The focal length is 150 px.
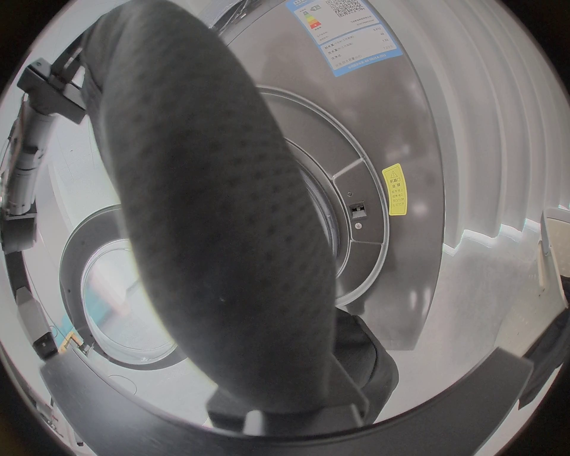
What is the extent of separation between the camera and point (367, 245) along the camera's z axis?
0.187 metres

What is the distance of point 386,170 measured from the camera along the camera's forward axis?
12.7 cm

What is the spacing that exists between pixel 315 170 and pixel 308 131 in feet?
0.144

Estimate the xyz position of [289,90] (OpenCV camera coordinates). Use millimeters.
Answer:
(4, -137, 123)

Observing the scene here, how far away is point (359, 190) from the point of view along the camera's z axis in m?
0.155

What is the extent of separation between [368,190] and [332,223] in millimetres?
61

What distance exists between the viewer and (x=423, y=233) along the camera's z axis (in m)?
0.137

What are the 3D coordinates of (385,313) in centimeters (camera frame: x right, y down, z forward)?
(18.8, 16.1, 23.4)

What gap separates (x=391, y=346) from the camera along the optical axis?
29.2 centimetres

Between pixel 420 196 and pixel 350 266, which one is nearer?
pixel 420 196

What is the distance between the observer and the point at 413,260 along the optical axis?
6.25 inches

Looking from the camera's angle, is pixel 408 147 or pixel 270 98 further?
pixel 270 98

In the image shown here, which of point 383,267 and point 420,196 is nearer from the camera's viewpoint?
point 420,196

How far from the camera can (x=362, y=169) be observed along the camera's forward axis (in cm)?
14.0

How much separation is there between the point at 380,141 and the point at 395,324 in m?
0.329

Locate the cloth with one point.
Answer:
[208,208]

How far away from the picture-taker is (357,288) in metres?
0.235

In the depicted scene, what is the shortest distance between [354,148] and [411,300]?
24.5cm
